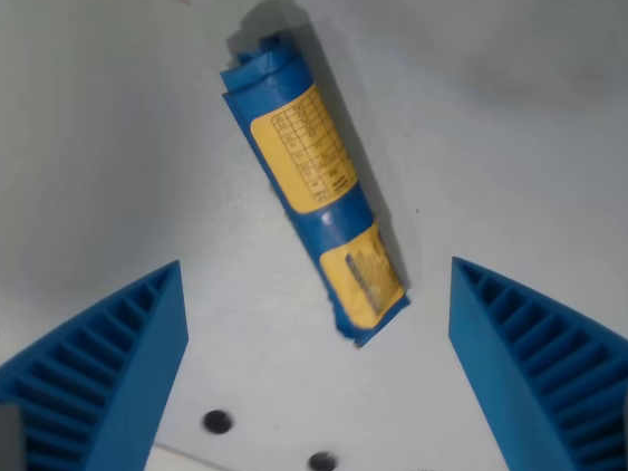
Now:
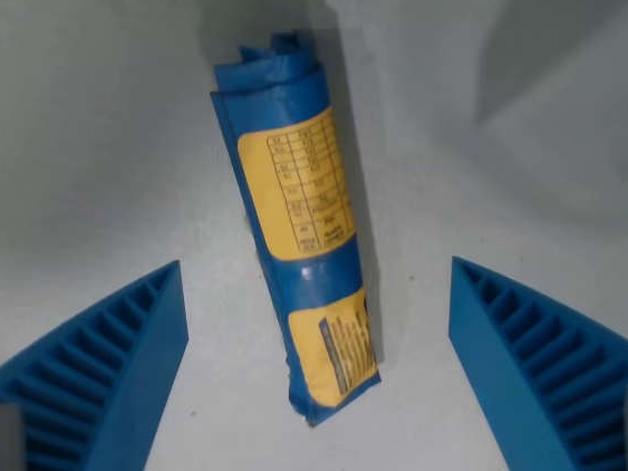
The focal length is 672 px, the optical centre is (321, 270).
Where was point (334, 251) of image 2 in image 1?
[343, 197]
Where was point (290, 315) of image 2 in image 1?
[321, 257]
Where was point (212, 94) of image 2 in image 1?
[224, 95]
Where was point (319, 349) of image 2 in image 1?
[350, 280]
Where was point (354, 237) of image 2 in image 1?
[357, 183]
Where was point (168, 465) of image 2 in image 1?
[255, 407]
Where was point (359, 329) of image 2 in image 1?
[379, 258]
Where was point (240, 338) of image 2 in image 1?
[289, 289]
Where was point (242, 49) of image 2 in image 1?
[239, 55]
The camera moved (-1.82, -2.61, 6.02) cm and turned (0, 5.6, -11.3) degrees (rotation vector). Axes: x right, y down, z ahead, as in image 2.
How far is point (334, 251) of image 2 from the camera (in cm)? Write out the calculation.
Same point in image 1: (343, 197)
Lens distortion: small
Without the rotation = (343, 197) rotated by (0, -5.6, 11.3) degrees = (292, 196)
Parallax in y = 196 - 251 = -55 px
Pixels from centre = 196 - 270 = -74 px
Depth = (focal length · move down - pixels from centre · move ahead) / parallax = (672 · (-2.61) - (-74) · 6.02) / (-55) = (-1753.92 - (-445.48)) / (-55) = -1308.44 / (-55) = 23.8 cm
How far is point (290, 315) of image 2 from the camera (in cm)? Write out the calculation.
Same point in image 1: (321, 257)
Lens distortion: small
Without the rotation = (321, 257) rotated by (0, -5.6, 11.3) degrees = (258, 251)
Parallax in y = 251 - 315 = -64 px
Pixels from centre = 251 - 270 = -19 px
Depth = (focal length · move down - pixels from centre · move ahead) / parallax = (672 · (-2.61) - (-19) · 6.02) / (-64) = (-1753.92 - (-114.38)) / (-64) = -1639.54 / (-64) = 25.6 cm
